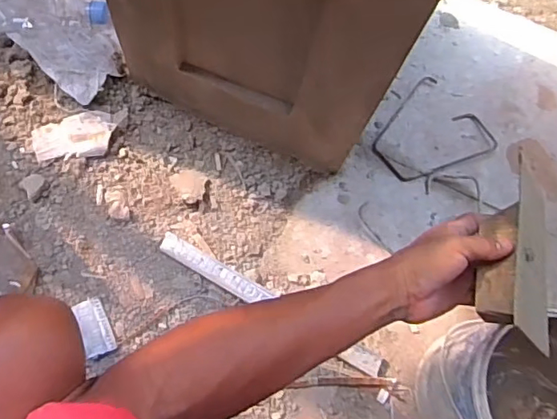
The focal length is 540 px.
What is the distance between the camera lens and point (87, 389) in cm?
37.8

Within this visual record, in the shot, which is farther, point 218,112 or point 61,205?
point 218,112

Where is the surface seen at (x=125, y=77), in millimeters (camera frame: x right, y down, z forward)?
(-242, -208, 811)

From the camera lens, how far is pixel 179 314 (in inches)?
28.34

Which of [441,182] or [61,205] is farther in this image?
[441,182]

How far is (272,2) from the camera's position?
21.58 inches

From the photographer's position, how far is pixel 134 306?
70.5cm

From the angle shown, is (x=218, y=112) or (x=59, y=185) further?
(x=218, y=112)

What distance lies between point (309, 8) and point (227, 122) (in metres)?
0.31

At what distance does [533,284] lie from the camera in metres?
0.49

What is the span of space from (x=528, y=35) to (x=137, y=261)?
2.578 feet

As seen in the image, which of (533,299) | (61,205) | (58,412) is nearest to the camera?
(58,412)

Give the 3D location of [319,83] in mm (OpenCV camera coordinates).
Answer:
(47, -152, 640)

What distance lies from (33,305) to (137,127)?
462mm

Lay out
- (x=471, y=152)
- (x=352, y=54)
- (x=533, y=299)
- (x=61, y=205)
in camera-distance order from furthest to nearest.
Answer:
1. (x=471, y=152)
2. (x=61, y=205)
3. (x=352, y=54)
4. (x=533, y=299)

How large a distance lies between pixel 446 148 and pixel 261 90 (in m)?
0.33

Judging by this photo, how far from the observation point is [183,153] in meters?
0.81

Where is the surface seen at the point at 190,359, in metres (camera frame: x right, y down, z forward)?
(-0.065, 0.105, 0.398)

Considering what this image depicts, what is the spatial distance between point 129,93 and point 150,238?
0.782 ft

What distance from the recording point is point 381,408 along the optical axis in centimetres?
75.8

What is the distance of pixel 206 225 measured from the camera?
77.6cm

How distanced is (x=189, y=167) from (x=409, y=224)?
0.34m

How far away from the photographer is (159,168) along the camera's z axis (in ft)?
2.59
